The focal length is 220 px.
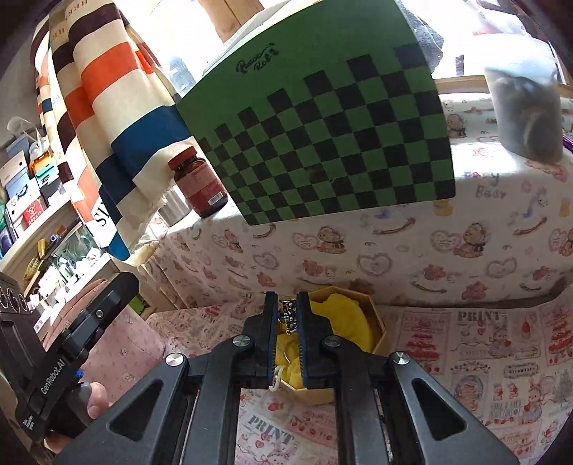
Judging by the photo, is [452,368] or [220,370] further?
[452,368]

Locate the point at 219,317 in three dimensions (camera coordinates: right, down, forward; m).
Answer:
(-0.119, 0.136, 0.361)

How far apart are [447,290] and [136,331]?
0.455 m

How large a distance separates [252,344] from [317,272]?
0.176m

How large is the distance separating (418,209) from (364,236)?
5.6 cm

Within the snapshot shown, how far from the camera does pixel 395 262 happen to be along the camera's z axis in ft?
0.616

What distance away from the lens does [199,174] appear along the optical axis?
0.279 metres

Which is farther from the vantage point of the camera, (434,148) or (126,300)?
(126,300)

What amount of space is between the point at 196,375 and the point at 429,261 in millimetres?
195

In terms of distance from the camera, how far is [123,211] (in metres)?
0.256

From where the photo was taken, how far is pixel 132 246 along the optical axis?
0.974 feet

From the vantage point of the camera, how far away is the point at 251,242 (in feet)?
0.850

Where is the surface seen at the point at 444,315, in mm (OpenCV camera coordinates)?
(167, 79, 179)

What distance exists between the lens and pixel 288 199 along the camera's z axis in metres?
0.165

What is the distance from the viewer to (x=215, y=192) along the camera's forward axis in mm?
300

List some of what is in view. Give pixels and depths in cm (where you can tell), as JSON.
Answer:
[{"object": "yellow cloth", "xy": [345, 321], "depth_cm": 20.8}, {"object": "silver chain", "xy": [288, 315]}]

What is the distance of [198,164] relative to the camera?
281 mm
